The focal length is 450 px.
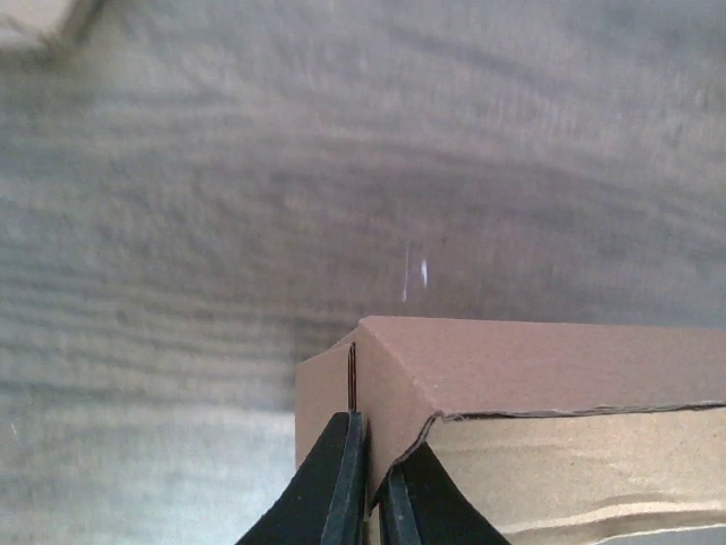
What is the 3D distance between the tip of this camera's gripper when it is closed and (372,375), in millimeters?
14

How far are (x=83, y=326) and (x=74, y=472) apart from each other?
65mm

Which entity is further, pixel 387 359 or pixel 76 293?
pixel 76 293

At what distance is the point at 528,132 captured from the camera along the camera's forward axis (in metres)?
0.277

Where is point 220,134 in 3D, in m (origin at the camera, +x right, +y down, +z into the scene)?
(-0.077, -0.075, 0.233)

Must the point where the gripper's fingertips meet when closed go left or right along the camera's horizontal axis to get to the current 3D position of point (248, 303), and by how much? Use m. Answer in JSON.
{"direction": "left", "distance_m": 0.060}

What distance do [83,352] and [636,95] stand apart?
36.8cm

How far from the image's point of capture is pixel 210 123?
233 mm

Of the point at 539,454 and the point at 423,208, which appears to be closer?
the point at 539,454

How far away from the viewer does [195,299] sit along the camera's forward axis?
0.219 meters

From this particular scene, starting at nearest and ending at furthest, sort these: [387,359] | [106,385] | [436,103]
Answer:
[387,359]
[106,385]
[436,103]

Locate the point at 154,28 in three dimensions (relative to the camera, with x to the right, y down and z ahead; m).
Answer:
(-0.113, -0.131, 0.233)

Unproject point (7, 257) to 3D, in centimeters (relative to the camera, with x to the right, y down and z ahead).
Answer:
(-16.6, -0.9, 20.2)

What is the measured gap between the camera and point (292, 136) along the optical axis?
0.242 metres

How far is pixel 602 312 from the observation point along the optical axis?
271 mm

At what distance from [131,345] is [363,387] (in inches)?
5.96

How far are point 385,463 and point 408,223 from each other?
184 mm

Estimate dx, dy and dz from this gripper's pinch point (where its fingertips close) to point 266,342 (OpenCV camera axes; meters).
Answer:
(-0.052, -0.002, 0.129)

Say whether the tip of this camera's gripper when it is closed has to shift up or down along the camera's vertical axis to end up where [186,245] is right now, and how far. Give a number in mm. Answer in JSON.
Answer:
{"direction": "up", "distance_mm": 50}

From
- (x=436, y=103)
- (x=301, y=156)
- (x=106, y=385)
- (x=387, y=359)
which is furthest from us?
(x=436, y=103)

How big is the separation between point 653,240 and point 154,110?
309mm

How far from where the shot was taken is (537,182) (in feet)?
0.898

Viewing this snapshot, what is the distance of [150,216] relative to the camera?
21.9cm

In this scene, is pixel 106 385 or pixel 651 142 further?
pixel 651 142

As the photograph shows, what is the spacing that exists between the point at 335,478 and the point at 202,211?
189 millimetres

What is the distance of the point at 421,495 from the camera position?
0.197 ft

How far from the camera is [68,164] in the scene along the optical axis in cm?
21.4
